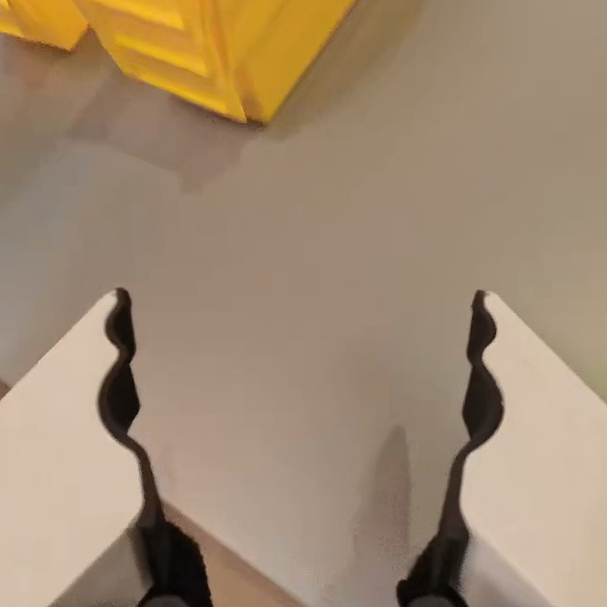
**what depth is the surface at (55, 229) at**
324 millimetres

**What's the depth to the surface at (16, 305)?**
308 millimetres

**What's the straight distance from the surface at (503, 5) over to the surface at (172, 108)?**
206 millimetres

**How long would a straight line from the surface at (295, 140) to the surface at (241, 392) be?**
150 millimetres

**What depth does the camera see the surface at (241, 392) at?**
252 millimetres

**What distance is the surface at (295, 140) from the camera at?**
304 millimetres

